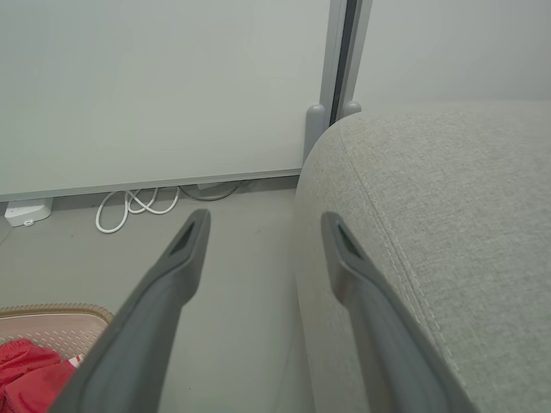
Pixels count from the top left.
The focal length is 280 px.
Query: Relative to the camera, is the point at (291, 101) farther off than the point at (96, 365)?
Result: yes
Query: Relative to the camera, is the point at (462, 89) farther off than the point at (483, 283)?
Result: yes
Query: Relative to the camera, is the point at (321, 322) farther off than the point at (177, 207)?
Result: no
Query: what is distance of the point at (550, 74) to the camera
Answer in cm.
Result: Close to 59.6cm.
